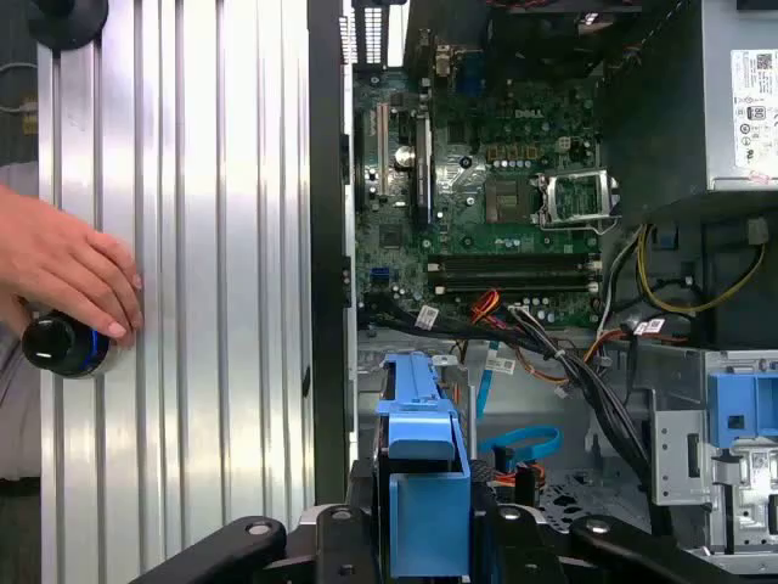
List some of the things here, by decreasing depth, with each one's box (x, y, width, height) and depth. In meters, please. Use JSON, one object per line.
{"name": "green motherboard", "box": [354, 71, 245, 256], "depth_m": 0.452}
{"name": "black cable bundle", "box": [366, 294, 305, 241], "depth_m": 0.351}
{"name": "metal power supply", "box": [599, 0, 179, 223], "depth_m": 0.331}

